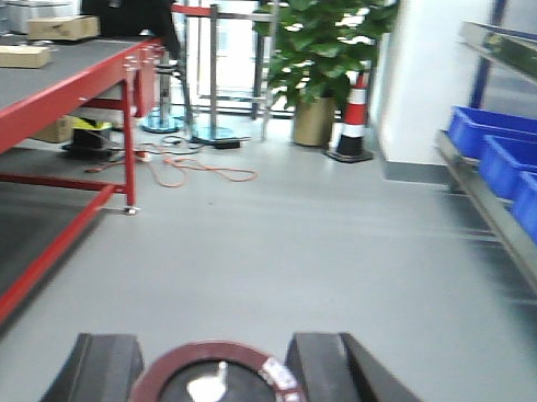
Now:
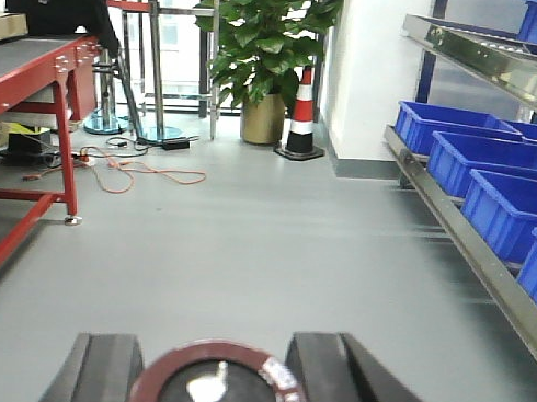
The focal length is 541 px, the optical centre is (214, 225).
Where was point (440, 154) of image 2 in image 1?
[491, 158]
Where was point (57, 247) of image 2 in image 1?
[117, 233]
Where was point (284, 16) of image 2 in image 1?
[339, 22]
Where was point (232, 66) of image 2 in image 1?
[286, 70]
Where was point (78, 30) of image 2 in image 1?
[143, 32]
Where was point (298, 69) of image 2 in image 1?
[351, 73]
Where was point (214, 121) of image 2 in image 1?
[265, 123]
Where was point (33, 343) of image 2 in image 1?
[96, 317]
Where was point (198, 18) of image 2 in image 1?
[256, 23]
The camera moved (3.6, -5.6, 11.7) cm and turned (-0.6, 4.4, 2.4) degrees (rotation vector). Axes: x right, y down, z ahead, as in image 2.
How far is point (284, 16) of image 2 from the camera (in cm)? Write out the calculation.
Same point in image 1: (339, 22)
Lens distortion: small
Without the rotation = (339, 22) rotated by (0.6, -4.4, -2.4) degrees = (288, 14)
Parallax in x = 288 − 284 = 4 px, too small to triangulate
Depth by eye ≈ 301.0 cm
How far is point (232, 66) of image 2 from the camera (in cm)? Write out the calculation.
Same point in image 1: (286, 70)
Lens distortion: small
Without the rotation = (286, 70) rotated by (0.6, -4.4, -2.4) degrees = (238, 63)
Parallax in x = 238 − 232 = 6 px, too small to triangulate
Depth by eye ≈ 316.2 cm
